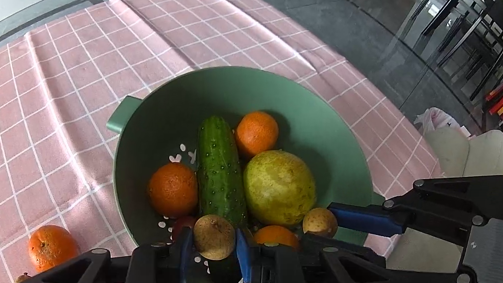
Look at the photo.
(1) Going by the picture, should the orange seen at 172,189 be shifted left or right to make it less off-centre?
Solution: right
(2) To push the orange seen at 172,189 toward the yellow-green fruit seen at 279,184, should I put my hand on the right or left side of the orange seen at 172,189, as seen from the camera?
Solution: left
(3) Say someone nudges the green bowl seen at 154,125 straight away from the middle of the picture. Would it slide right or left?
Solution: left
